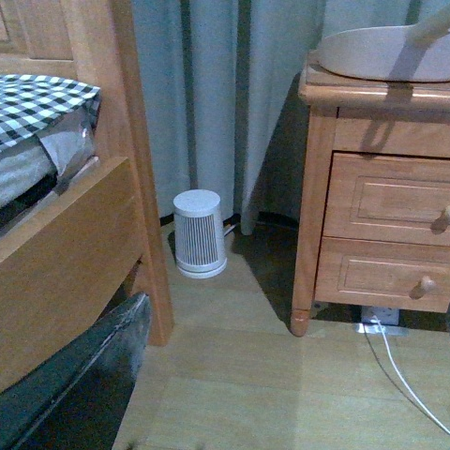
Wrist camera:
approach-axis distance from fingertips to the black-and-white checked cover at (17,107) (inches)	12.0
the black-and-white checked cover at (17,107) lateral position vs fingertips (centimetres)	25.5 left
